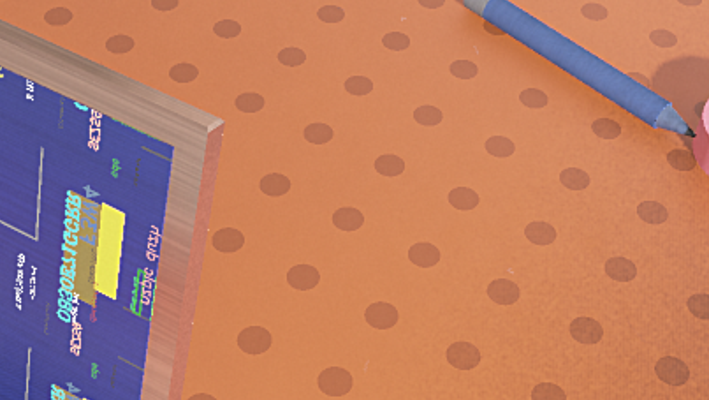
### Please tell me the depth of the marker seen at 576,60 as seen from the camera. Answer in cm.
~60.5 centimeters

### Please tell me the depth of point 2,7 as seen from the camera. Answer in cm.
~62.9 centimeters

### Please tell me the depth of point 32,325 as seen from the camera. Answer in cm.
~36.9 centimeters

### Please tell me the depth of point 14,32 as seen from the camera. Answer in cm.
~33.0 centimeters

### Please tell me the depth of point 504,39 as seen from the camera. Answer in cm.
~63.1 centimeters

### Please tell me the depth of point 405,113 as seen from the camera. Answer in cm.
~59.3 centimeters

